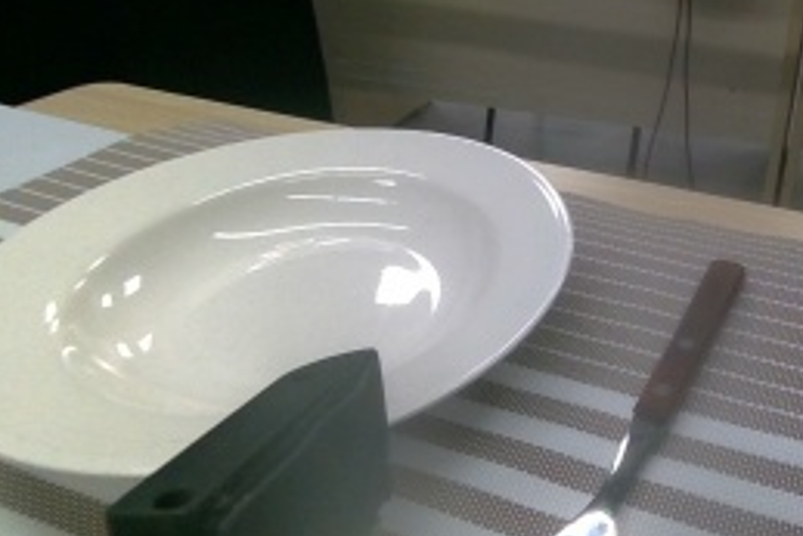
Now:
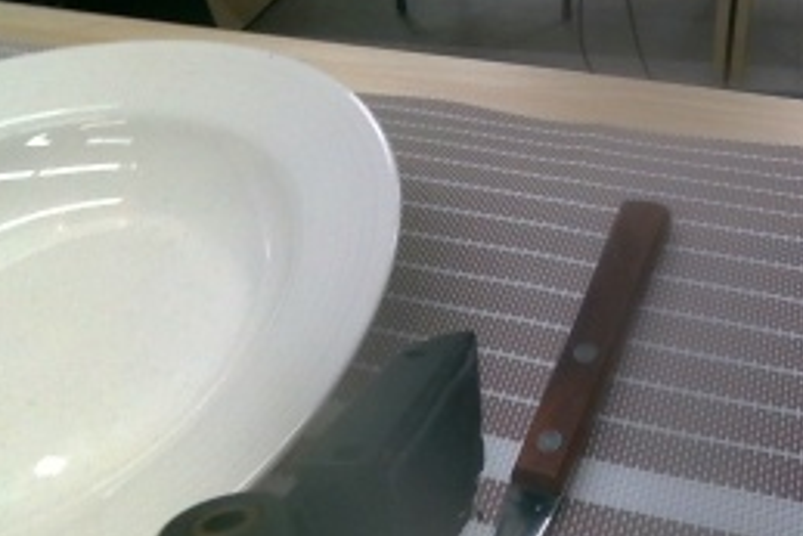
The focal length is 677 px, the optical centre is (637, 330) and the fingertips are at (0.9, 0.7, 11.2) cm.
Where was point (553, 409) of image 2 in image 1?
[664, 374]
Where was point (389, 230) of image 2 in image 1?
[563, 258]
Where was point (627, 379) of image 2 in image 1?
[712, 369]
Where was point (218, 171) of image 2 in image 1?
[435, 214]
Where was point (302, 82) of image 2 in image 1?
[504, 162]
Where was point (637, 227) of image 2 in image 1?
[721, 277]
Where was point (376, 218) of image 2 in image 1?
[554, 249]
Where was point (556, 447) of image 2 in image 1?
[666, 394]
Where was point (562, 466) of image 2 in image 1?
[668, 410]
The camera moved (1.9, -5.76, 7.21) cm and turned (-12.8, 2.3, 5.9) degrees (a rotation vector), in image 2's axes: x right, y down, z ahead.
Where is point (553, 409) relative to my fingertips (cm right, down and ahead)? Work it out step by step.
In image 1: (664, 374)
Lens distortion: small
Without the rotation = (664, 374) rotated by (12.8, -2.3, -5.9) degrees = (633, 220)
Parallax in y = 220 - 409 = -189 px
Pixels from centre = 220 - 330 = -110 px
Depth = (focal length × move down - pixels from centre × move ahead) / parallax = (677 × (-5.76) - (-110) × 7.21) / (-189) = (-3899.52 - (-793.1)) / (-189) = -3106.42 / (-189) = 16.4 cm
Right of the camera = (x - centre x) × depth / focal length = (553 - 637) × 16.4 / 677 = -2.0 cm
Down from the camera = (y - centre y) × depth / focal length = (409 - 330) × 16.4 / 677 = 1.9 cm
Offset = (right, down, depth) - fingertips = (-2.0, 1.9, 16.4) - (0.9, 0.7, 11.2) = (-2.9, 1.2, 5.2) cm
Between the fingers? no
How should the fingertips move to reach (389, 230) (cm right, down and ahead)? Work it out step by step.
In image 1: (563, 258)
Lens distortion: small
Without the rotation = (563, 258) rotated by (12.8, -2.3, -5.9) degrees = (515, 108)
Parallax in x = 515 - 389 = 126 px
Pixels from centre = 515 - 637 = -122 px
Depth = (focal length × move right - pixels from centre × move ahead) / parallax = (677 × 1.9 - (-122) × 7.21) / 126 = (1286.3 - (-879.62)) / 126 = 2165.92 / 126 = 17.2 cm
Right of the camera = (x - centre x) × depth / focal length = (389 - 637) × 17.2 / 677 = -6.3 cm
Down from the camera = (y - centre y) × depth / focal length = (230 - 330) × 17.2 / 677 = -2.5 cm
Offset = (right, down, depth) - fingertips = (-6.3, -2.5, 17.2) - (0.9, 0.7, 11.2) = (-7.2, -3.2, 6.0) cm
Between the fingers? no
